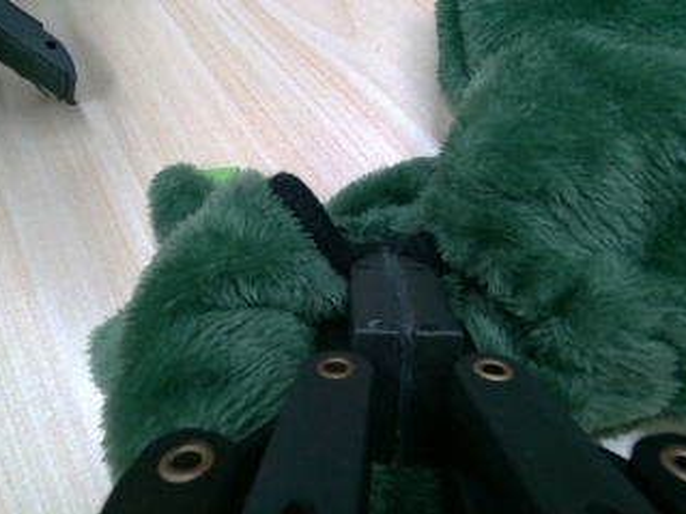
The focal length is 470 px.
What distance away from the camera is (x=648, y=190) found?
3.62 inches

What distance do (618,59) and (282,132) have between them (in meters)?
0.094

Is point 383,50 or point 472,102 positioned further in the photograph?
point 383,50

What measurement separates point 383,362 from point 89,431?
87 millimetres

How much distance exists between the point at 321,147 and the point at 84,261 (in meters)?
0.080

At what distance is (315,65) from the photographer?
162mm

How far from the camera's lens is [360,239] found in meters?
0.102

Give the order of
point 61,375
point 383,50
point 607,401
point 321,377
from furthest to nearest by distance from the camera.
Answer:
point 383,50, point 61,375, point 607,401, point 321,377

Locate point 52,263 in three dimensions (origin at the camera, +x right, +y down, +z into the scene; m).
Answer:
(-0.088, 0.002, 0.140)

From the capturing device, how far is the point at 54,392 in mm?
123

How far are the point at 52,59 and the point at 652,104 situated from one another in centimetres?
16.8

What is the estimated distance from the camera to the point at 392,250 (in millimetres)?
99

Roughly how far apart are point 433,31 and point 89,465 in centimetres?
16.8

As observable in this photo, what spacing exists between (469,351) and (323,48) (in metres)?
0.128

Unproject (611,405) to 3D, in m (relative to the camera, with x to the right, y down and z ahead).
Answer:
(0.054, 0.030, 0.093)

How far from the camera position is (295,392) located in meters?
0.064

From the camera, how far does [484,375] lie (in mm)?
68

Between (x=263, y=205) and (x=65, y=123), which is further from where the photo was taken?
(x=65, y=123)

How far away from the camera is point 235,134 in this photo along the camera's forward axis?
0.153 meters

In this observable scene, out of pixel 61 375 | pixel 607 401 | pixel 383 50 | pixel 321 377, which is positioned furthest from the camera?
pixel 383 50

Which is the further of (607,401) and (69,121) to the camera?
(69,121)

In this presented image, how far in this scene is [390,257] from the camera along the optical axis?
0.322 ft

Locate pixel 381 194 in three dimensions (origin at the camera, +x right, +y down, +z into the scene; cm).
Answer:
(0.9, -1.5, 11.0)
